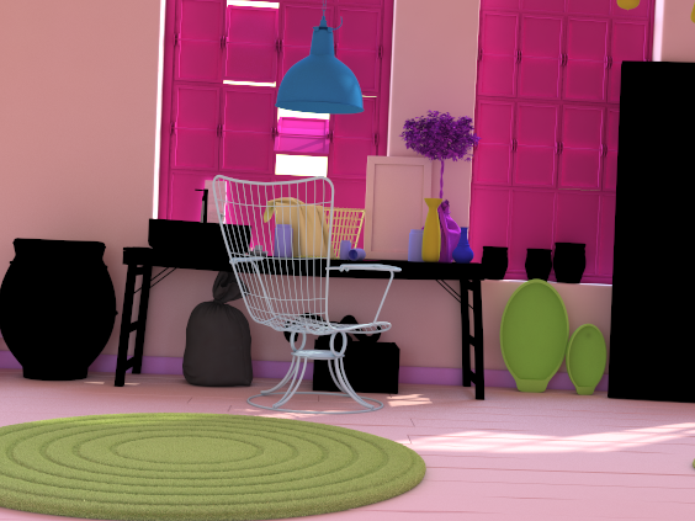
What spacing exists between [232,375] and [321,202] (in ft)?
4.66

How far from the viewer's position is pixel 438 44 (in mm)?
7151

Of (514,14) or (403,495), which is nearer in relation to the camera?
(403,495)

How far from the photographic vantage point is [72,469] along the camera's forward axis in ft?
12.8

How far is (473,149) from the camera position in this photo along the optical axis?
24.2ft

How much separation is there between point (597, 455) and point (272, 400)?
1988 mm

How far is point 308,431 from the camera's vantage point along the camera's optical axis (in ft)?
16.1

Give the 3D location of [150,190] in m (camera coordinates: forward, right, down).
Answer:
(7.12, -1.26, -0.45)

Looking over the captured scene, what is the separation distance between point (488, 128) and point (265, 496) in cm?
432

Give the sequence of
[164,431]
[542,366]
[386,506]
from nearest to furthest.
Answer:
1. [386,506]
2. [164,431]
3. [542,366]

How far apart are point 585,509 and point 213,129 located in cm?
427

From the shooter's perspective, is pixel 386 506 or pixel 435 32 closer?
pixel 386 506

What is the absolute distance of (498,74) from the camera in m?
7.38

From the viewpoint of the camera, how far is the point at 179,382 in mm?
6756

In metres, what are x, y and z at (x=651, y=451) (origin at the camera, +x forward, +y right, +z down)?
(5.01, 1.42, 0.89)

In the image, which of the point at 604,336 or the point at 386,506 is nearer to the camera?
the point at 386,506

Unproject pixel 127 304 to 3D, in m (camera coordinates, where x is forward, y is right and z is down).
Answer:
(6.45, -1.28, 0.26)

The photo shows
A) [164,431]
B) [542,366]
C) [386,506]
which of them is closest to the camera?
[386,506]

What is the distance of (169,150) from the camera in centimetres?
733

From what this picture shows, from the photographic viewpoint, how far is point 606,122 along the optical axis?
7394 mm

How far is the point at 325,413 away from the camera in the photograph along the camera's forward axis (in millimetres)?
5740

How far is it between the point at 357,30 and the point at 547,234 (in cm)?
188

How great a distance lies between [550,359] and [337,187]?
1.82 m
